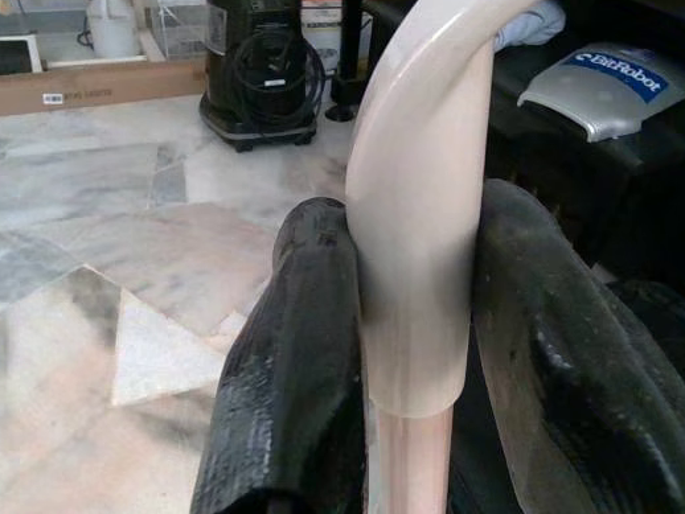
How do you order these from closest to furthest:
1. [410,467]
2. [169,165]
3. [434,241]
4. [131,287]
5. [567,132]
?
[434,241], [410,467], [567,132], [131,287], [169,165]

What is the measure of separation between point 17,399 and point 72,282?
0.258 m

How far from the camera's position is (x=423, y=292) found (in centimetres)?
8.9

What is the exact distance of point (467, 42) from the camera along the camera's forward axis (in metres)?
0.061

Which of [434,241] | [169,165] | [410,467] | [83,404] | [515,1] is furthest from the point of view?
[169,165]

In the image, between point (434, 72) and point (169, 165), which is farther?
point (169, 165)

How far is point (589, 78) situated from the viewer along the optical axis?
2.508 ft

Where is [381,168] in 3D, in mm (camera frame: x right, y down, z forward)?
(6, -12, 74)

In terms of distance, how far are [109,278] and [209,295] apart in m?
0.205

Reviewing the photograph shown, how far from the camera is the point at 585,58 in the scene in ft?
2.620

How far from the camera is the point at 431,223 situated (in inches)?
3.04

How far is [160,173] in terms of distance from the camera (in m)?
1.356

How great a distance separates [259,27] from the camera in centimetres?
127.5

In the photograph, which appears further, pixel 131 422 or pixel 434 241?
pixel 131 422

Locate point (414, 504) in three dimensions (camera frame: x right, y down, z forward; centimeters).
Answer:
(1.8, 6.1, 13.5)

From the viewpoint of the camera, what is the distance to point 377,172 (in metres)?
0.074

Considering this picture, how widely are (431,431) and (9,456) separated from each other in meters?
0.903

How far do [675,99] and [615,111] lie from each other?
104 mm

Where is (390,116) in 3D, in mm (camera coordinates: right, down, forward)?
(6, -18, 68)

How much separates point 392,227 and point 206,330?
0.964 m

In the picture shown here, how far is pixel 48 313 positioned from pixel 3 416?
204mm

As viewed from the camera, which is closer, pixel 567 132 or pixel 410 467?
pixel 410 467

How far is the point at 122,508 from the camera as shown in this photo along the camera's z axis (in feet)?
2.544
